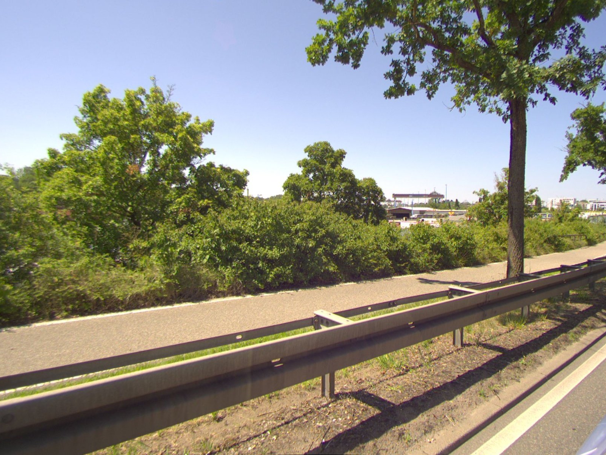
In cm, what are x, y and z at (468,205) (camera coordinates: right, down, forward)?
(1097, -138, 2438)

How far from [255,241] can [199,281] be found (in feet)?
4.91

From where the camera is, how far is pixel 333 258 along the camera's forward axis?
8.18 meters

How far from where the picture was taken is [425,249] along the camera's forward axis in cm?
1020

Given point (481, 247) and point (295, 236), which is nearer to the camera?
point (295, 236)

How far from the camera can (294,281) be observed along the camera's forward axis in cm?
734

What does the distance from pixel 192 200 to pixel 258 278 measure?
2275mm

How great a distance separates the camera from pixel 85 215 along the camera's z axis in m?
8.30

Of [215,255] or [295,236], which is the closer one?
[215,255]

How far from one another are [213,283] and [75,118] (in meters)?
5.75

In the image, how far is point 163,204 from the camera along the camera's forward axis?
7.72 meters

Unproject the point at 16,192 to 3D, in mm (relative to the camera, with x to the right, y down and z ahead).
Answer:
(-4019, -476, 5484)

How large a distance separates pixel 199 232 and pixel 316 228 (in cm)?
260

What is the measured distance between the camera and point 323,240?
317 inches

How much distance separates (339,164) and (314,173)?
1181 mm

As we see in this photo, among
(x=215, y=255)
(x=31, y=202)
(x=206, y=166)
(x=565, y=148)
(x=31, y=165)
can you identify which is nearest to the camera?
(x=31, y=202)

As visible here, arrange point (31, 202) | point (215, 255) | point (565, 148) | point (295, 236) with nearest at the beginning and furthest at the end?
1. point (31, 202)
2. point (215, 255)
3. point (295, 236)
4. point (565, 148)

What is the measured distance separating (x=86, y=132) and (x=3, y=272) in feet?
15.5

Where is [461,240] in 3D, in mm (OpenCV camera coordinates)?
(4851, 397, 11270)

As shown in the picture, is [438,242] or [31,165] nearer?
[31,165]

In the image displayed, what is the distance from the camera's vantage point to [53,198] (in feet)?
22.5

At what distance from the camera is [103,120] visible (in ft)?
25.3

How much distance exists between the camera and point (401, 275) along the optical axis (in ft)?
29.3
